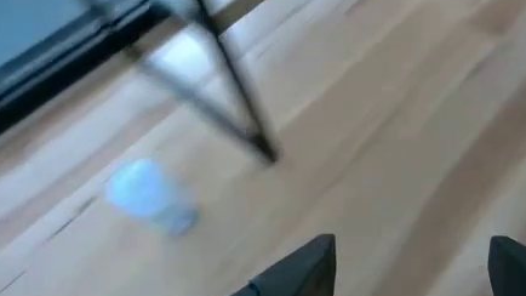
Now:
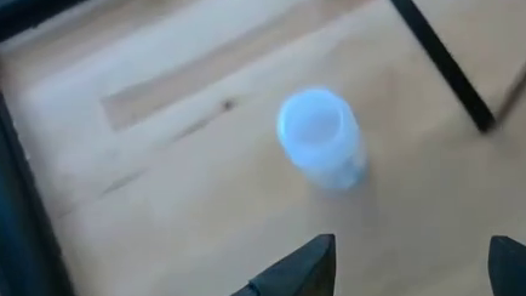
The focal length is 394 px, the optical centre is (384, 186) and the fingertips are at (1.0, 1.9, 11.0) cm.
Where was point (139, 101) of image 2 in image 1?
[21, 218]
